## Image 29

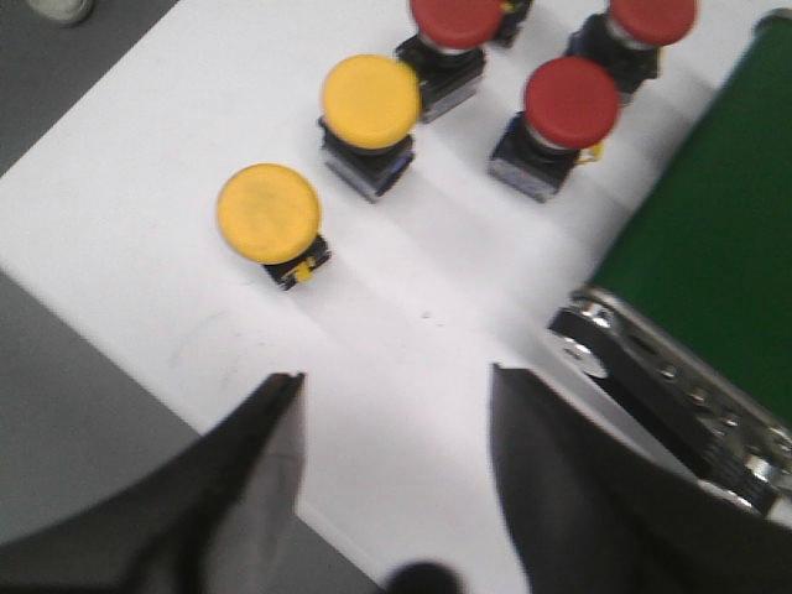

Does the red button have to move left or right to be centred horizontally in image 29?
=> left
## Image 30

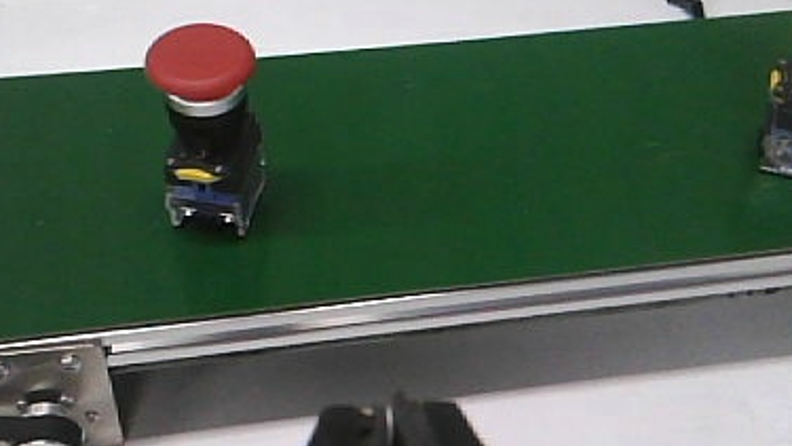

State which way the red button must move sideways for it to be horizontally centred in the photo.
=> right
